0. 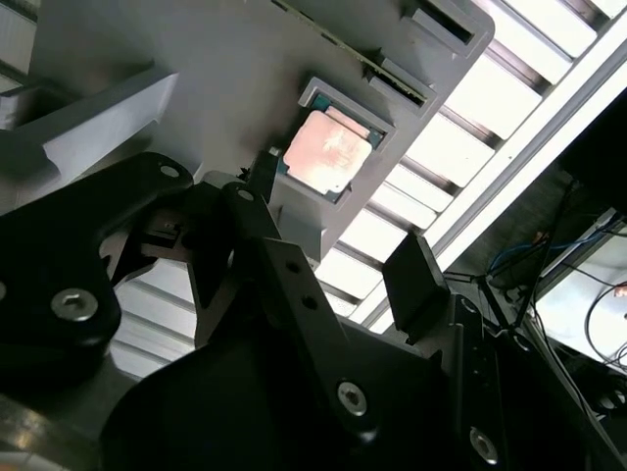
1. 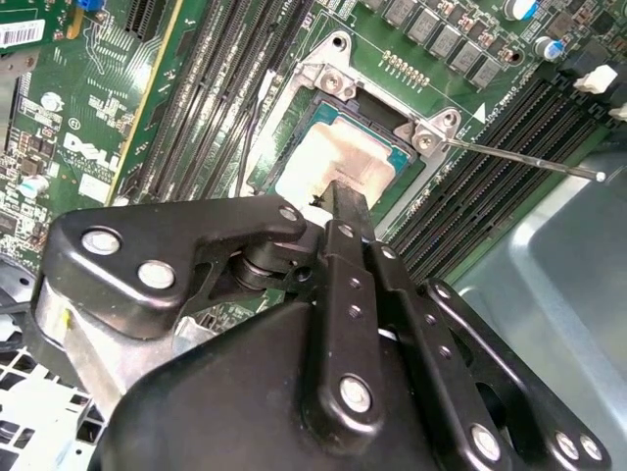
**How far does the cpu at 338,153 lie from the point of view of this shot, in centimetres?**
16.6 centimeters.

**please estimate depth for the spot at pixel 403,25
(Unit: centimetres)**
14.2 centimeters.

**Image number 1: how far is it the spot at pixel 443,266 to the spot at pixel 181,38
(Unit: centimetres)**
15.8 centimeters.

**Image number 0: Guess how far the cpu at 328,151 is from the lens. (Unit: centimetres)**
23.1 centimeters.

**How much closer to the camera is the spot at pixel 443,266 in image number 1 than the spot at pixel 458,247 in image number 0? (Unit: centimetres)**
8.7 centimeters.

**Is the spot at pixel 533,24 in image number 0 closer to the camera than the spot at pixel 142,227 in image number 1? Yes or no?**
No.

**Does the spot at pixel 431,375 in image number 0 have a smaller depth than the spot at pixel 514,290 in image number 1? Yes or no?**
Yes.

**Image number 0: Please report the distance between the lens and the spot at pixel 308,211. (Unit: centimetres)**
27.1 centimeters.

